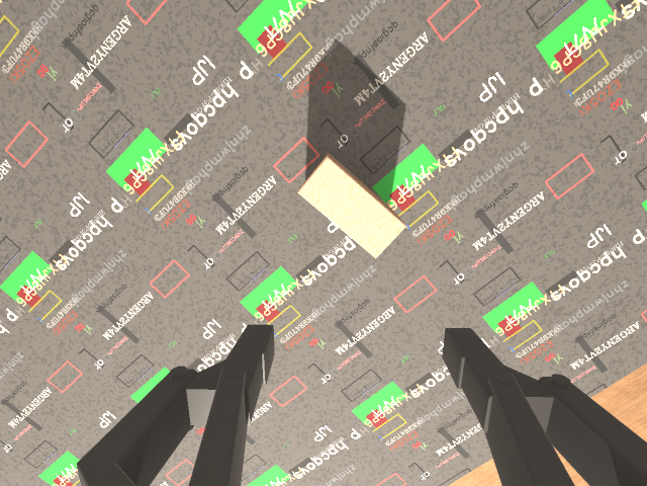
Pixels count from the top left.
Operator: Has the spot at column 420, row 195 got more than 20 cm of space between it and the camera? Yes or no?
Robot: Yes
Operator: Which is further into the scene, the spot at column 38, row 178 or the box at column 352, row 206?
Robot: The spot at column 38, row 178
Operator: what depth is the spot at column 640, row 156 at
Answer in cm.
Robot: Approximately 28.5 cm
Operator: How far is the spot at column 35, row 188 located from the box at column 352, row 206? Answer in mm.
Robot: Approximately 276 mm
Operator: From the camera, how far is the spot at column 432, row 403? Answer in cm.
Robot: Approximately 35.3 cm
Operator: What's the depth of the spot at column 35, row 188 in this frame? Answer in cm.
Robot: Approximately 30.3 cm
